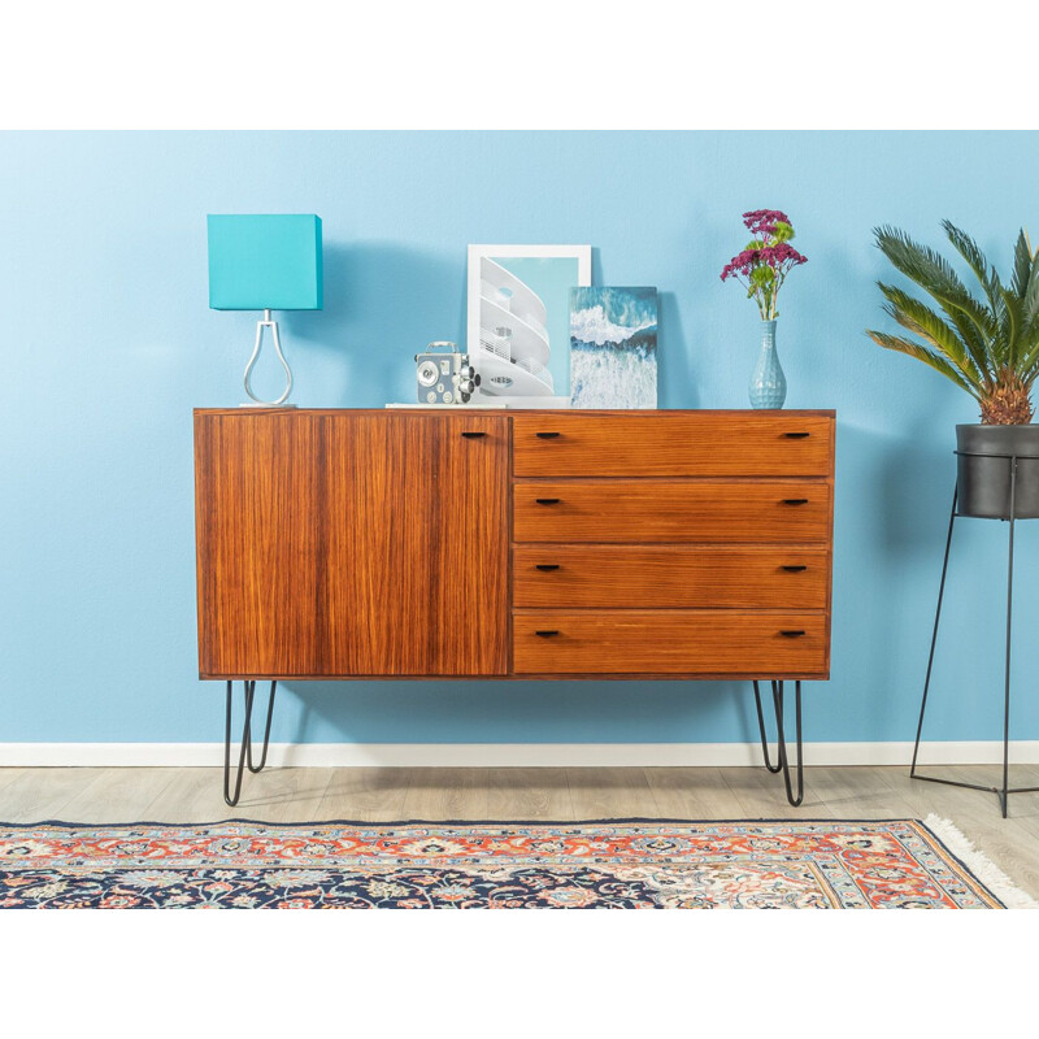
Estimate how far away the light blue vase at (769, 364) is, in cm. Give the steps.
Endpoints: (768, 320), (767, 409)
Real size ≈ 24.6 cm
Size in the image = √((768 - 767)² + (409 - 320)²) = 89 px
Focal length ≈ 1090 px
Distance from the camera = focal length · real size / size in the image = 1090 · 24.6 / 89 = 301.3 cm
